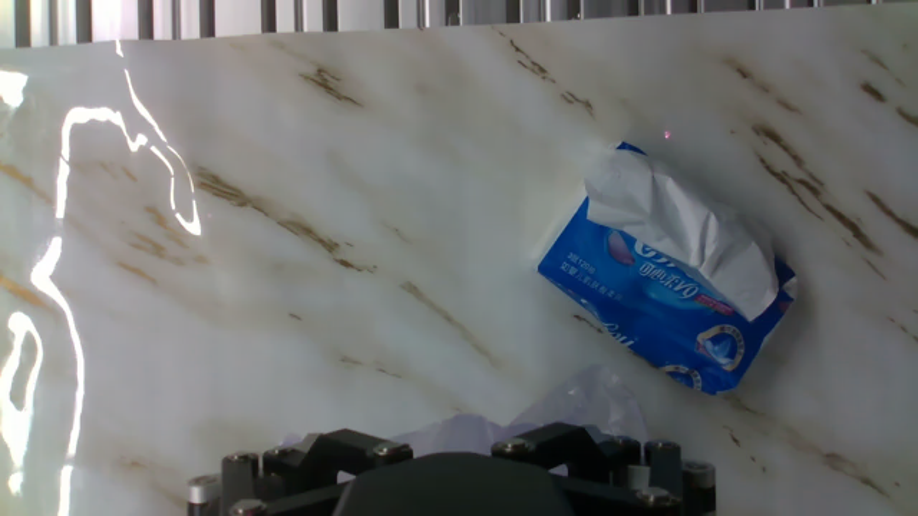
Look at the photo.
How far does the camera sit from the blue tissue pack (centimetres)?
37.7
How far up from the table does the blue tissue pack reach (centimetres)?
5.5
